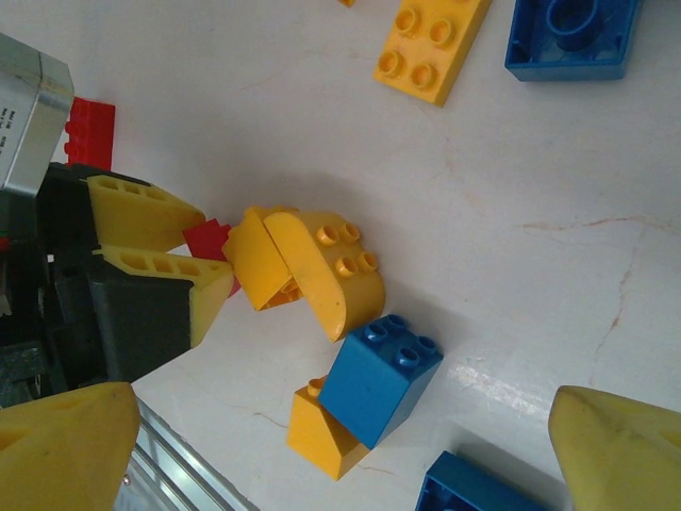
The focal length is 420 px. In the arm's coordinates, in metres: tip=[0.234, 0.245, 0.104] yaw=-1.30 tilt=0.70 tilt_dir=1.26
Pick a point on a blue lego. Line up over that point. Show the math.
Blue lego: pixel (378, 373)
Spot straight below the gripper: (476, 319)
Gap right in the image ≈ -0.027 m
Gap up in the image ≈ -0.019 m
Image right, in the arm's axes = (cos(yaw), sin(yaw)) = (cos(-1.30), sin(-1.30)) = (0.267, -0.964)
Image up, in the arm's axes = (-sin(yaw), cos(yaw)) = (0.964, 0.267)
Move = gap right × image right + gap up × image up = -0.027 × (0.267, -0.964) + (-0.019) × (0.964, 0.267) = (-0.026, 0.021) m
Goal = tip + move = (0.234, 0.245) + (-0.026, 0.021) = (0.208, 0.266) m
Length of the move = √((-0.026)² + 0.021²) = 0.033 m
Lined up before moving (within 0.02 m)? 0.033 ≥ 0.02, so no
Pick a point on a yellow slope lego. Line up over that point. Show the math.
Yellow slope lego: pixel (325, 437)
Spot straight below the gripper: (476, 319)
Gap right in the image ≈ -0.054 m
Gap up in the image ≈ -0.055 m
Image right, in the arm's axes = (cos(yaw), sin(yaw)) = (cos(-1.30), sin(-1.30)) = (0.267, -0.964)
Image up, in the arm's axes = (-sin(yaw), cos(yaw)) = (0.964, 0.267)
Move = gap right × image right + gap up × image up = -0.054 × (0.267, -0.964) + (-0.055) × (0.964, 0.267) = (-0.067, 0.037) m
Goal = tip + move = (0.234, 0.245) + (-0.067, 0.037) = (0.167, 0.282) m
Length of the move = √((-0.067)² + 0.037²) = 0.077 m
Lined up before moving (within 0.02 m)? 0.077 ≥ 0.02, so no
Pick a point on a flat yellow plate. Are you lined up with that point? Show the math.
Flat yellow plate: pixel (431, 44)
Spot straight below the gripper: (476, 319)
Gap right in the image ≈ -0.017 m
Gap up in the image ≈ 0.106 m
Image right, in the arm's axes = (cos(yaw), sin(yaw)) = (cos(-1.30), sin(-1.30)) = (0.267, -0.964)
Image up, in the arm's axes = (-sin(yaw), cos(yaw)) = (0.964, 0.267)
Move = gap right × image right + gap up × image up = -0.017 × (0.267, -0.964) + 0.106 × (0.964, 0.267) = (0.098, 0.045) m
Goal = tip + move = (0.234, 0.245) + (0.098, 0.045) = (0.332, 0.290) m
Length of the move = √(0.098² + 0.045²) = 0.108 m
Lined up (within 0.02 m)? 0.108 ≥ 0.02, so no
